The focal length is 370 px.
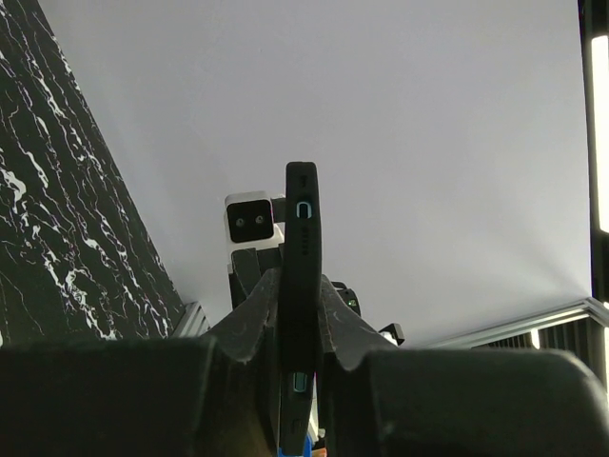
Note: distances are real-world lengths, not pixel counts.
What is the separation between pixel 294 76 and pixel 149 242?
44.4 cm

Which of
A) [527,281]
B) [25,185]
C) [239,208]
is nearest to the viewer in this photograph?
[239,208]

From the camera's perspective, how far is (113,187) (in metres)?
0.684

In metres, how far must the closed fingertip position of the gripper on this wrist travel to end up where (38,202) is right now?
0.503

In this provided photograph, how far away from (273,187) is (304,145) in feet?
0.365

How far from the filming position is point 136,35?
2.318 ft

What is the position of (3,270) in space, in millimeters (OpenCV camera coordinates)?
(-342, 44, 414)

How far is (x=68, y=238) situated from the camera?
1.738 ft

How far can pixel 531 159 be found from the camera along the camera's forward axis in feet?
2.577

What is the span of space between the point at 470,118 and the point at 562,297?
20.24 inches

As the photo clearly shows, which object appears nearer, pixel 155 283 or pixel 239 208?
pixel 239 208

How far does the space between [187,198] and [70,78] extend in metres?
0.301

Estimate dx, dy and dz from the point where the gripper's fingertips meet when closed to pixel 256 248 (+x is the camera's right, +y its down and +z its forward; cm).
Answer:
(-4.5, -0.3, 20.3)

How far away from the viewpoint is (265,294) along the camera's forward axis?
0.113 meters

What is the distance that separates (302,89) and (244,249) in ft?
1.703

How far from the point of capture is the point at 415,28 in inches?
27.69

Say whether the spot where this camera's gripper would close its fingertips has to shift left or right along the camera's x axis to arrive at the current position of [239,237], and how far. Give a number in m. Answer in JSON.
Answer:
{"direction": "left", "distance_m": 0.060}

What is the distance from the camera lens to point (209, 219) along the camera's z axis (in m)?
0.829

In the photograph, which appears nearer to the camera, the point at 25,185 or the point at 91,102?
the point at 25,185

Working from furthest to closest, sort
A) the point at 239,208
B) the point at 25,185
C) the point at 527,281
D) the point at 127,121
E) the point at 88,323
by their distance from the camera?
the point at 527,281
the point at 127,121
the point at 88,323
the point at 25,185
the point at 239,208

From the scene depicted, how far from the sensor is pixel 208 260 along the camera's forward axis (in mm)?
864

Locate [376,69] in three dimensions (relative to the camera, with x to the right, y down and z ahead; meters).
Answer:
(0.139, -0.321, 0.728)

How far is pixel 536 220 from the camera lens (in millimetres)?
834

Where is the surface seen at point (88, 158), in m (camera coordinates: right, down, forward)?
(-0.375, -0.127, 0.636)

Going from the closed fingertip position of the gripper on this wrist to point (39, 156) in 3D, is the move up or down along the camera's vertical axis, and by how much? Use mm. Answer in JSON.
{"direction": "up", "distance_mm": 126}

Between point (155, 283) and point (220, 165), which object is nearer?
point (155, 283)

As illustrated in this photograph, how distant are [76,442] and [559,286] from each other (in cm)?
107.9
